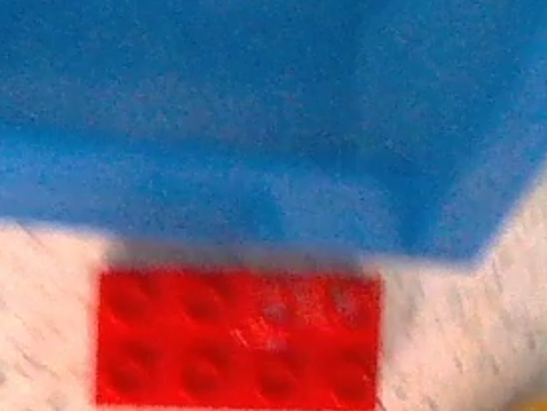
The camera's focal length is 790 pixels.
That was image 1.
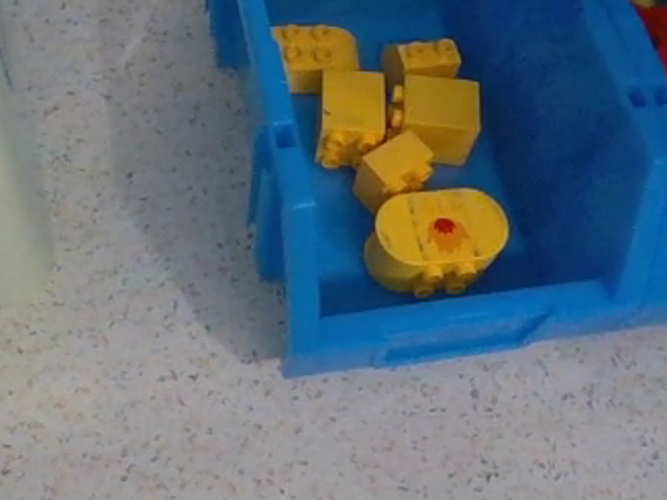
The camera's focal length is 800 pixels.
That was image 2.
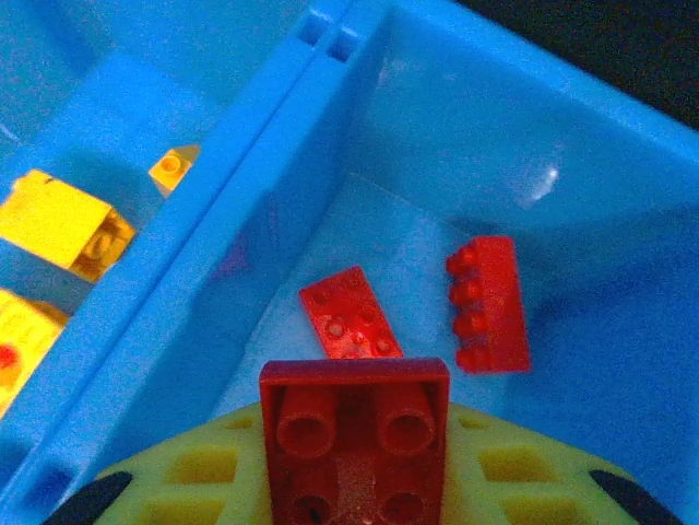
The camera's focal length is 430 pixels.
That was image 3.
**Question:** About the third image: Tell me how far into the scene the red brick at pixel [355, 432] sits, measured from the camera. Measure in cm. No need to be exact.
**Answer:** 7

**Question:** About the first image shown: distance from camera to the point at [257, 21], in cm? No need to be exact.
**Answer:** 19

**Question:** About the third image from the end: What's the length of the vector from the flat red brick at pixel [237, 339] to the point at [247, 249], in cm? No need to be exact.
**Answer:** 3

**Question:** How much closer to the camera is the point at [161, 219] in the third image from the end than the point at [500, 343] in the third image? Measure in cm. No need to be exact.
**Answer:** 6

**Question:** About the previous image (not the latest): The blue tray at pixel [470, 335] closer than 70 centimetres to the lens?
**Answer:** yes

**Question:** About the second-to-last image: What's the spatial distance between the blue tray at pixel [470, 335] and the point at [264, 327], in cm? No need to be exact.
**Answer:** 10

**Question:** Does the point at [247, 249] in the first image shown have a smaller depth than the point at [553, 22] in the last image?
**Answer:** yes

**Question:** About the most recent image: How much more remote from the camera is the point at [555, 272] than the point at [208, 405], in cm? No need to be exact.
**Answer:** 3

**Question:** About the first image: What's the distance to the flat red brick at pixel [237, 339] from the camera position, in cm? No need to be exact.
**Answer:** 17

